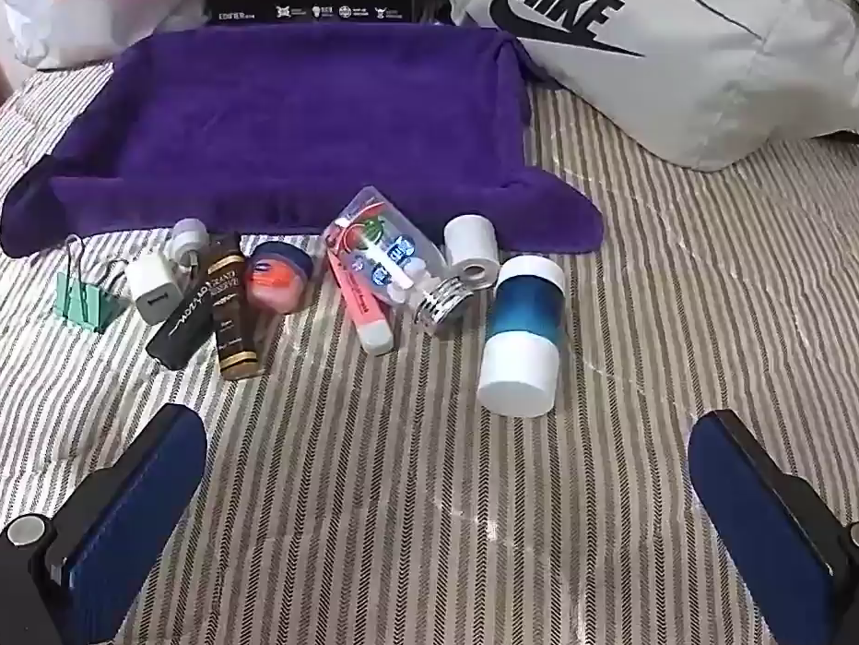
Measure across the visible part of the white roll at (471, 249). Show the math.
Real size ≈ 4.0 cm
Endpoints: (467, 215), (477, 288)
Size in the image = √((477 − 467)² + (288 − 215)²) = 74 px
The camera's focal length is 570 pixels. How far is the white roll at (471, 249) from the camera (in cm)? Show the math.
Distance = focal length × real size / size in the image = 570 × 4.0 / 74 = 30.8 cm
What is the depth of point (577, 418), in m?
0.26
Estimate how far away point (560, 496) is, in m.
0.23
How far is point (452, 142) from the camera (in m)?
0.39
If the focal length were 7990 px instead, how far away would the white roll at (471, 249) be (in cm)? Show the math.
Distance = focal length × real size / size in the image = 7990 × 4.0 / 74 = 431.9 cm
